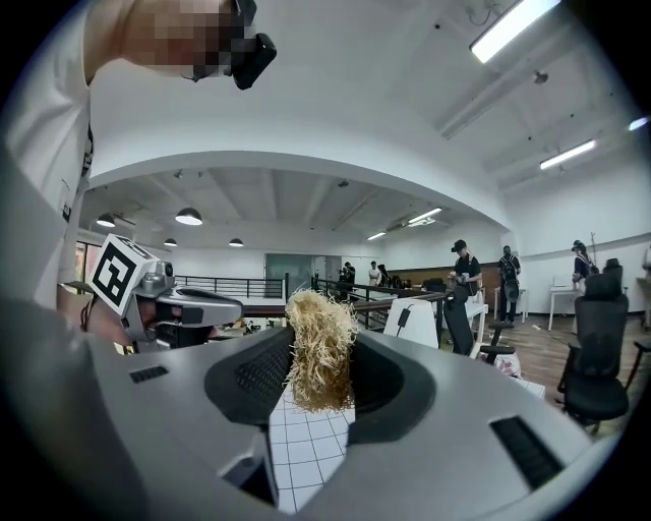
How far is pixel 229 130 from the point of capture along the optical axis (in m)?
0.95

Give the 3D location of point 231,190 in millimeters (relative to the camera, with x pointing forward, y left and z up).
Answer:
(3904, 2663, 1904)

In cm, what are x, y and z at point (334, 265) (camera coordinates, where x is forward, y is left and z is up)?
(659.3, -49.4, -39.3)

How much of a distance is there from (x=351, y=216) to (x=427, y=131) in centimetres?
352.3

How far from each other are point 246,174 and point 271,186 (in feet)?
2.50

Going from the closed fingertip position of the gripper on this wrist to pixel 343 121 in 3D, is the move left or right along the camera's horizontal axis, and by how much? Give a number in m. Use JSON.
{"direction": "right", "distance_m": 0.215}

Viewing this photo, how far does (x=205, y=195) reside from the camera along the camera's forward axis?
3.86 m

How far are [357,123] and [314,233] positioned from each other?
5.25 metres

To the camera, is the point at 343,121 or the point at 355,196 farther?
the point at 355,196

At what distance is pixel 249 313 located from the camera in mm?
923

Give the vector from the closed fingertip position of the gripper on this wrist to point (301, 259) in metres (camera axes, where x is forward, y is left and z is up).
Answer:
(6.391, 0.895, -0.117)

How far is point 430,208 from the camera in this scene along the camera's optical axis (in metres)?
4.17

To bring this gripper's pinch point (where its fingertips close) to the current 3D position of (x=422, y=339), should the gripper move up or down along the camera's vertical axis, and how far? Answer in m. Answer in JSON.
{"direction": "down", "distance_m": 0.222}

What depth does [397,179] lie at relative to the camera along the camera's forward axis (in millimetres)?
1354

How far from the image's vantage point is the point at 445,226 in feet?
14.07

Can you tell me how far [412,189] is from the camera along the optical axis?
4.915 feet

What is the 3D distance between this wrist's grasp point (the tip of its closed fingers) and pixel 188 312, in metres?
0.14

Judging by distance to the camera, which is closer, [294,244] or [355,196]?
[355,196]

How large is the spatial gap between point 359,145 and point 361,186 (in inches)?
102.67

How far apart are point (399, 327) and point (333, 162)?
1268mm

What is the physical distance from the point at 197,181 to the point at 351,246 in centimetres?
596.7

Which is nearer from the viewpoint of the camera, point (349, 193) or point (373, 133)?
point (373, 133)

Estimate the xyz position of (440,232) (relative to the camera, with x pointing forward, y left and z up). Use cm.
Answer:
(446.6, -404.6, 80.4)

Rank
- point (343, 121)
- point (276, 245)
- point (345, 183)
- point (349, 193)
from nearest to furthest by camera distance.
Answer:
point (343, 121) < point (345, 183) < point (349, 193) < point (276, 245)

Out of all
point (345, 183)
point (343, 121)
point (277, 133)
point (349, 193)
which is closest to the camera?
point (277, 133)

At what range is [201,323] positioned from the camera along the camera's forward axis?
0.14 metres

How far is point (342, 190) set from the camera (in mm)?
3919
